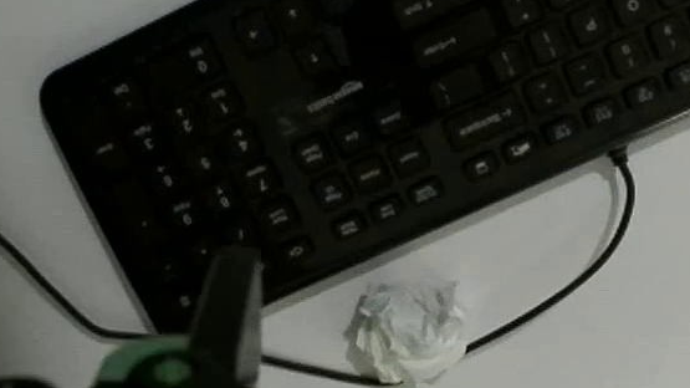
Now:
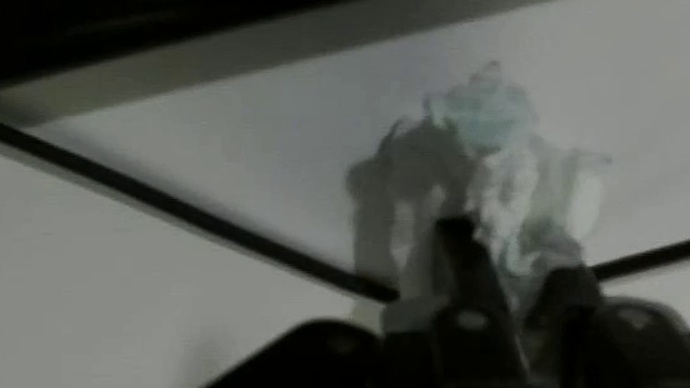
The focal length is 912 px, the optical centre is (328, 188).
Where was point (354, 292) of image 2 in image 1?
[358, 383]
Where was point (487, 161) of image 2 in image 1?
[390, 326]
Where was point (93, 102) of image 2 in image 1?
hidden
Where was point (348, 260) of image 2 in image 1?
[353, 370]
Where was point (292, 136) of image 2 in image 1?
[318, 325]
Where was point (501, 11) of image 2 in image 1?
[388, 263]
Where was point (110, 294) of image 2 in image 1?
out of view
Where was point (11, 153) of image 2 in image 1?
hidden
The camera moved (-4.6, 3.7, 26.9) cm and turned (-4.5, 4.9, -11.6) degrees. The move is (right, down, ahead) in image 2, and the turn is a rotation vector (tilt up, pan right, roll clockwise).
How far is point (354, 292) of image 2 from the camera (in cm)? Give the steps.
Same point in image 1: (358, 383)
Lens distortion: small
With the camera's turn undone = (358, 383) rotated by (4.5, -4.9, 11.6) degrees = (248, 304)
Shift in x = 248 - 354 = -106 px
Pixels from centre = 248 - 328 = -80 px
Depth = (focal length × move right - pixels from centre × move ahead) / shift = (912 × (-4.6) - (-80) × 26.9) / (-106) = (-4195.2 - (-2152)) / (-106) = -2043.2 / (-106) = 19.3 cm
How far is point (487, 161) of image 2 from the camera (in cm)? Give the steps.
Same point in image 1: (390, 326)
Lens distortion: small
With the camera's turn undone = (390, 326) rotated by (4.5, -4.9, 11.6) degrees = (291, 255)
Shift in x = 291 - 487 = -196 px
Pixels from centre = 291 - 328 = -37 px
Depth = (focal length × move right - pixels from centre × move ahead) / shift = (912 × (-4.6) - (-37) × 26.9) / (-196) = (-4195.2 - (-995.3)) / (-196) = -3199.9 / (-196) = 16.3 cm
